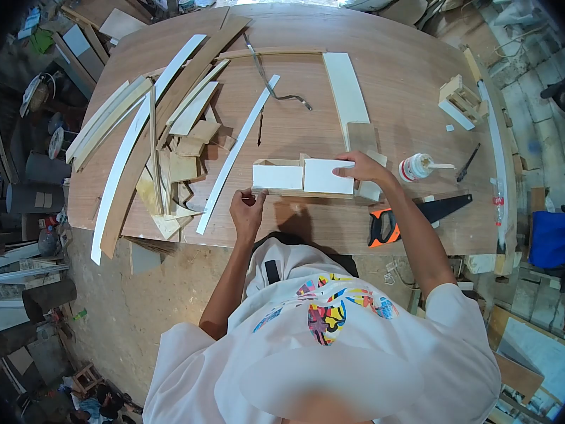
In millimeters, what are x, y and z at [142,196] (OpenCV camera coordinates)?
(-524, -61, 695)

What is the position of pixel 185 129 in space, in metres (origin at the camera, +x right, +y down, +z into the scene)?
(-0.326, -0.281, 0.646)

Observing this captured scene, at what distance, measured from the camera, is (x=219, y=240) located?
690mm

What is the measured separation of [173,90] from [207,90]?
0.537 feet

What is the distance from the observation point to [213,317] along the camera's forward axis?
384mm

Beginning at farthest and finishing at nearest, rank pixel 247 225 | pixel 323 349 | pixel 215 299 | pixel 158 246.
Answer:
pixel 158 246 > pixel 247 225 > pixel 215 299 > pixel 323 349

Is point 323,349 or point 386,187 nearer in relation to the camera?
point 323,349

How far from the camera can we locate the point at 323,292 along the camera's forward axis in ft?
1.15

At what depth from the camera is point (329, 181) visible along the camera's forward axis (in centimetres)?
51.2

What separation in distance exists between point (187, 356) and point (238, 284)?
215 mm

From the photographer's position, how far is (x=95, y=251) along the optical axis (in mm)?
699

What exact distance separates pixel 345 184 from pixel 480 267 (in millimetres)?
842

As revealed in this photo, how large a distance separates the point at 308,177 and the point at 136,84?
878mm

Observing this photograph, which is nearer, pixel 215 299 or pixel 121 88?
pixel 215 299

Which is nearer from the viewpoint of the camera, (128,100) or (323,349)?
(323,349)

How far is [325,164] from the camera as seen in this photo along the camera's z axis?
0.50 meters

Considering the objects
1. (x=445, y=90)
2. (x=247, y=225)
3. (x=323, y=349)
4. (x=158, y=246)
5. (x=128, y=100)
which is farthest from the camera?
(x=158, y=246)

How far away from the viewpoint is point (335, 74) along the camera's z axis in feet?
2.23

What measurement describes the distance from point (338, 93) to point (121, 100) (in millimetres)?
928

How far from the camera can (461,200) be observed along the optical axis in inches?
26.36

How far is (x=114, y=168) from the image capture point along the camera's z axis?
69.7cm

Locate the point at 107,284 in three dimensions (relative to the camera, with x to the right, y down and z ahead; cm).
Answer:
(-164.8, 65.9, 146.1)

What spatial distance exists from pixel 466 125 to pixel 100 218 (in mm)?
1660
